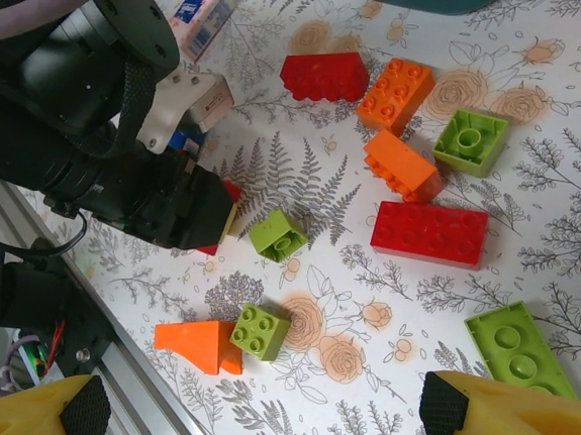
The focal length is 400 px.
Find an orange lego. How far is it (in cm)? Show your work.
Position in the image: (404, 85)
Endpoints: (376, 82), (416, 109)
Size in the image = √((416 - 376)² + (109 - 82)²) = 48 px
Actual size ≈ 3.5 cm
Distance = focal length · actual size / size in the image = 400 · 3.5 / 48 = 29.2 cm
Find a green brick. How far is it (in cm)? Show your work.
Position in the image: (470, 145)
Endpoints: (446, 126), (499, 155)
Size in the image = √((499 - 446)² + (155 - 126)²) = 60 px
Actual size ≈ 3.5 cm
Distance = focal length · actual size / size in the image = 400 · 3.5 / 60 = 23.3 cm
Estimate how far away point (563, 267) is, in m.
0.215
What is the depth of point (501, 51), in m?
0.263
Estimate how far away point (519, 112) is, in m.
0.248
